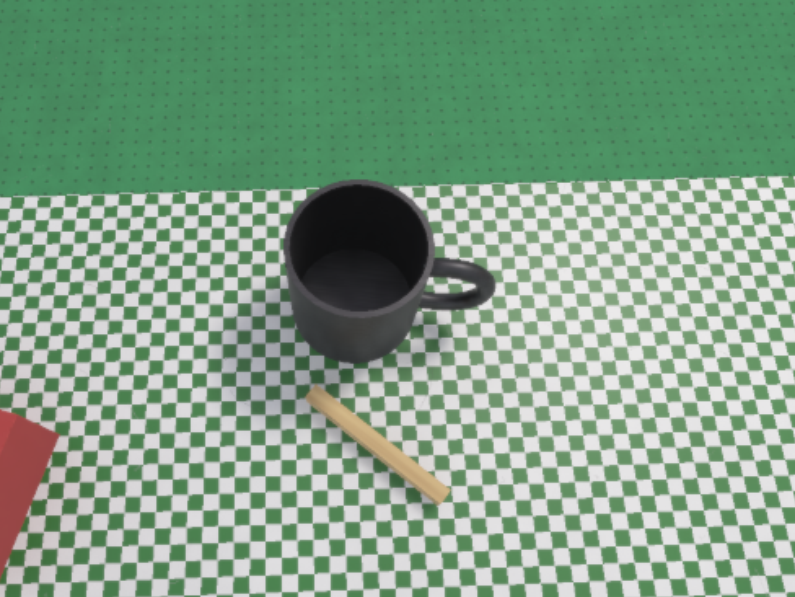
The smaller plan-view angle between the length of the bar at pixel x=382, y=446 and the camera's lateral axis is 37°.
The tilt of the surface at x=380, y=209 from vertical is 0°.
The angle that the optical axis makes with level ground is 69°.
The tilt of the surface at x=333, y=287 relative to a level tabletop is 0°.
